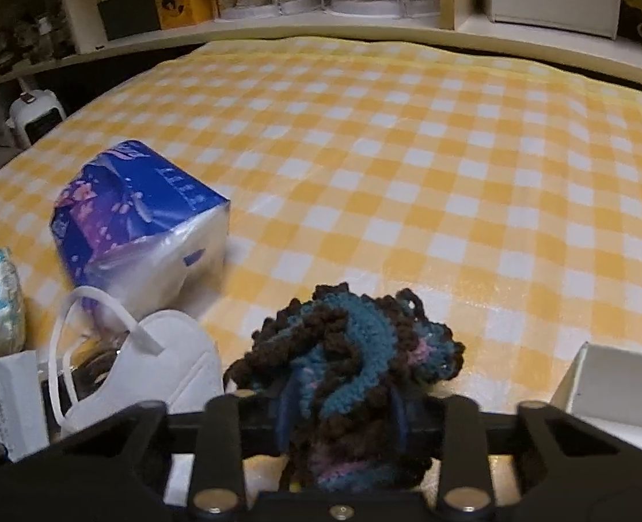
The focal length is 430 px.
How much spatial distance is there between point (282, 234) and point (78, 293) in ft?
0.397

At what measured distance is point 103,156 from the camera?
0.788ft

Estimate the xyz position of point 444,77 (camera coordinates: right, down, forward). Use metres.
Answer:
(0.113, -0.172, 0.362)

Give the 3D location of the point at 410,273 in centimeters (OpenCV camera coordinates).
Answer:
(4.7, 0.6, 22.2)

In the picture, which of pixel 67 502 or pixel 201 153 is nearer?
pixel 67 502

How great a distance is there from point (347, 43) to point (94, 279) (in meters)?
0.392

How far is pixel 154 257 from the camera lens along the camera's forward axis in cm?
19.7

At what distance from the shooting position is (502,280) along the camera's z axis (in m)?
0.210

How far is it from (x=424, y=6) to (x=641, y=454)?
0.532 meters

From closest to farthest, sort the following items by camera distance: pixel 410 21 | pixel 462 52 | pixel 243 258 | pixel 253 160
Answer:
1. pixel 243 258
2. pixel 253 160
3. pixel 462 52
4. pixel 410 21

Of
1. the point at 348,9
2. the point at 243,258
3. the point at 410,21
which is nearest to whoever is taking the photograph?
the point at 243,258

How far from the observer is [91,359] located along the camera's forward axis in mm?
188

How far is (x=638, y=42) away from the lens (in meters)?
0.387

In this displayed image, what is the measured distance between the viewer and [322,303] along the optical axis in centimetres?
15.2

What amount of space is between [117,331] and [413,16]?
472 millimetres

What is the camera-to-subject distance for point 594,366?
13.2 cm

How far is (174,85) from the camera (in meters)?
0.432

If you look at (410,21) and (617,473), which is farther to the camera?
(410,21)

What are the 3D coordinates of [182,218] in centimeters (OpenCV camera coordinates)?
(-6.9, -2.1, 20.6)

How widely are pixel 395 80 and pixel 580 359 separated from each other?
313 millimetres

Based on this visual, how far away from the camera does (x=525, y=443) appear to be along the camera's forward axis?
79 millimetres

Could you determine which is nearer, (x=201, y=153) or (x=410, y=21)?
(x=201, y=153)

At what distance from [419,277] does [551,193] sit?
0.113 metres
